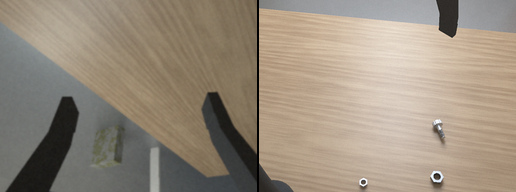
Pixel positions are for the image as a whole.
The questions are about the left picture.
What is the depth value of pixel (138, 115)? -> 26.9in.
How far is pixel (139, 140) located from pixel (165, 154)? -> 19.5in.
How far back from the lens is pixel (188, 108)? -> 24.7in.
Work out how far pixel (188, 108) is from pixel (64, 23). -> 16.9in.
